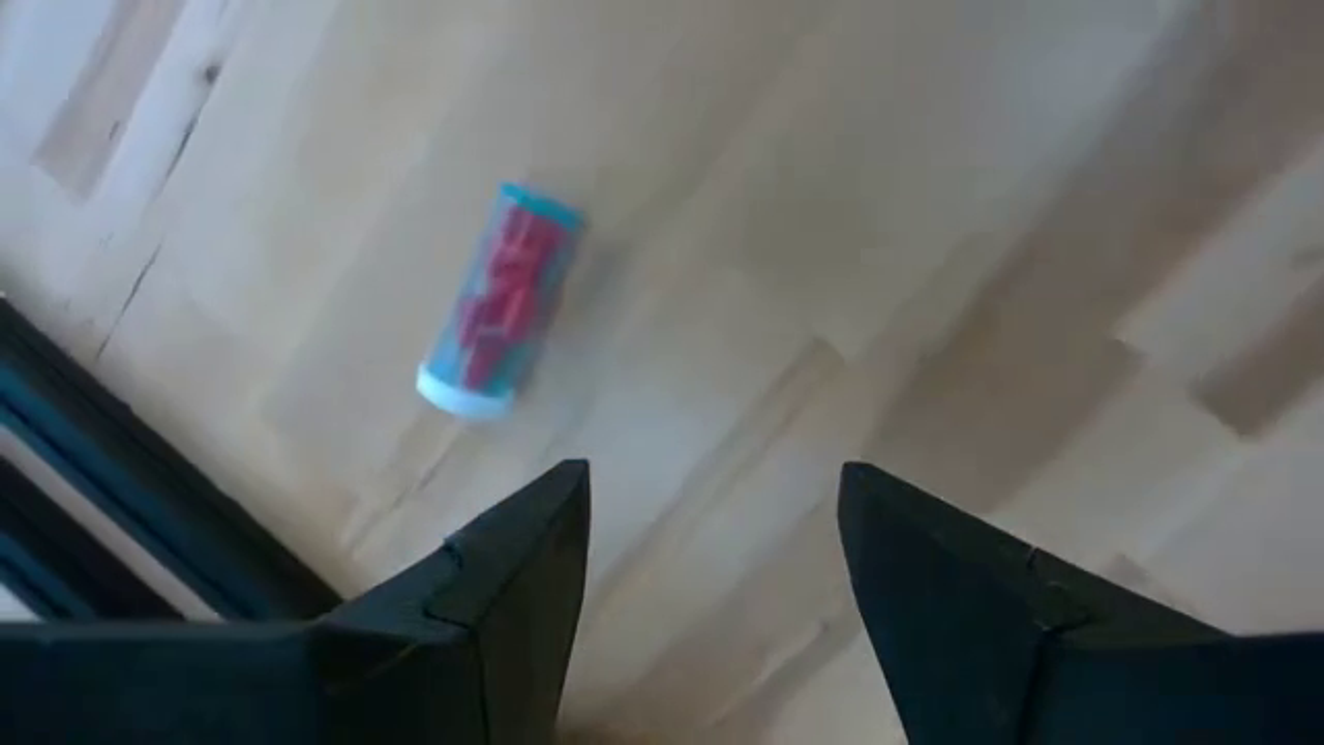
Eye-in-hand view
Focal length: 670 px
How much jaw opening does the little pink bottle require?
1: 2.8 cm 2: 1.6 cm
1

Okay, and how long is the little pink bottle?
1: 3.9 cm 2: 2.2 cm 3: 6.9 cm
3

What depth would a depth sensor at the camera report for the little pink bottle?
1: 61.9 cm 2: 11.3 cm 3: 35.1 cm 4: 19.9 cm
4

